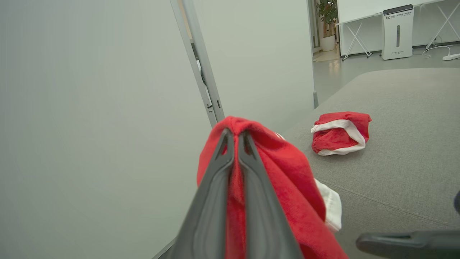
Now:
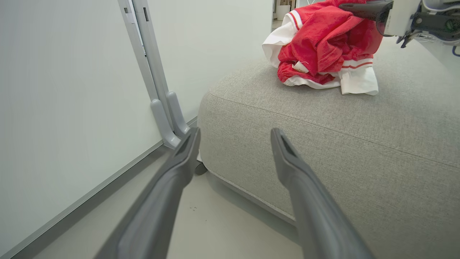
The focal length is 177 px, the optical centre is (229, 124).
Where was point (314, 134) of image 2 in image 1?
[342, 195]
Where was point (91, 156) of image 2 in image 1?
[187, 202]
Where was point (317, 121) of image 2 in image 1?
[344, 186]
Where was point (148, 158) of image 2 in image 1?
hidden
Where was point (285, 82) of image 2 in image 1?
[318, 153]
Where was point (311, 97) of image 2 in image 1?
[339, 166]
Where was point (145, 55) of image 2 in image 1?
hidden
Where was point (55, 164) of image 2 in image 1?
[169, 209]
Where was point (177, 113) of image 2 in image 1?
hidden
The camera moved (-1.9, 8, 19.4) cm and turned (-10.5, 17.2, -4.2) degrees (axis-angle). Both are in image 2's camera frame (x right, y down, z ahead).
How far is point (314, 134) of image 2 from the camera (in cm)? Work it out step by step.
Same point in image 1: (342, 195)
Lens distortion: small
With the camera's turn undone = (342, 195) rotated by (10.5, -17.2, 4.2) degrees = (271, 158)
Parallax in x = 271 − 314 = -43 px
Pixels from centre = 271 − 229 = 42 px
Depth = (focal length × move right − pixels from centre × move ahead) / parallax = (177 × (-1.9) − 42 × 19.4) / (-43) = (-336.3 − 814.8) / (-43) = -1151.1 / (-43) = 26.8 cm
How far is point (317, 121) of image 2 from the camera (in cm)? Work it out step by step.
Same point in image 1: (344, 186)
Lens distortion: small
With the camera's turn undone = (344, 186) rotated by (10.5, -17.2, 4.2) degrees = (273, 151)
Parallax in x = 273 − 317 = -44 px
Pixels from centre = 273 − 229 = 44 px
Depth = (focal length × move right − pixels from centre × move ahead) / parallax = (177 × (-1.9) − 44 × 19.4) / (-44) = (-336.3 − 853.6) / (-44) = -1189.9 / (-44) = 27.0 cm
